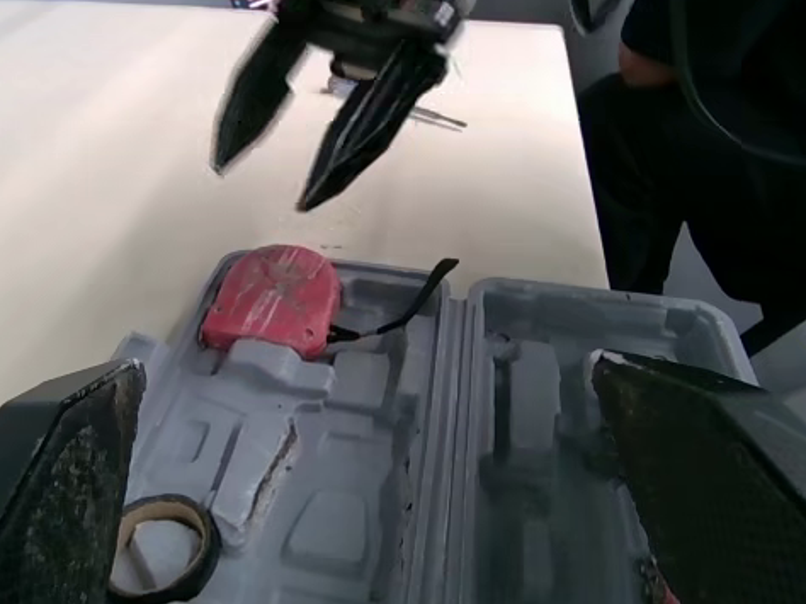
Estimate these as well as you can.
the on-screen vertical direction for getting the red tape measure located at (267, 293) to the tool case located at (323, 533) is down
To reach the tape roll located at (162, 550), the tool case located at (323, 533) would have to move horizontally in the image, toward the left.
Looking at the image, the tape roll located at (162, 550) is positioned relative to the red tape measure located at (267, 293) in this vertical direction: down.
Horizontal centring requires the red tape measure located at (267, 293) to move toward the right.
